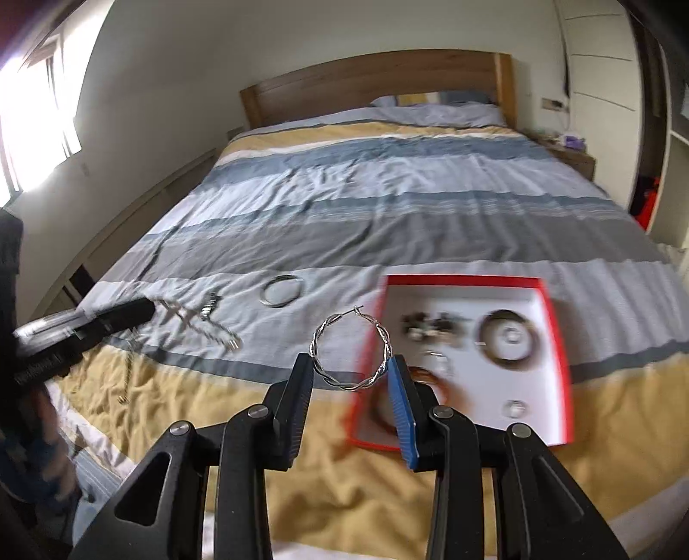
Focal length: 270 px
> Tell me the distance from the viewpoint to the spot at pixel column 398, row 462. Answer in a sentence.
The spot at pixel column 398, row 462 is at a depth of 8.0in.
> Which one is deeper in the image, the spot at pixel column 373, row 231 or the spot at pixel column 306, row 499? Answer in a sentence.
When the spot at pixel column 306, row 499 and the spot at pixel column 373, row 231 are compared by camera distance, the farther is the spot at pixel column 373, row 231.
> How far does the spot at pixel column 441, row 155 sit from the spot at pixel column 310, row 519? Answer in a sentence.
Between the spot at pixel column 310, row 519 and the spot at pixel column 441, row 155, the distance is 37.5in.
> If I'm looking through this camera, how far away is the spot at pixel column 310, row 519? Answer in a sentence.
The depth of the spot at pixel column 310, row 519 is 6.9in.
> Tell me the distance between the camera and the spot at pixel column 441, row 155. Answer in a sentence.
From where the picture was taken, the spot at pixel column 441, row 155 is about 30.1in away.
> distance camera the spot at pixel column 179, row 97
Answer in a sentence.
The spot at pixel column 179, row 97 appears at a camera distance of 50.2in.
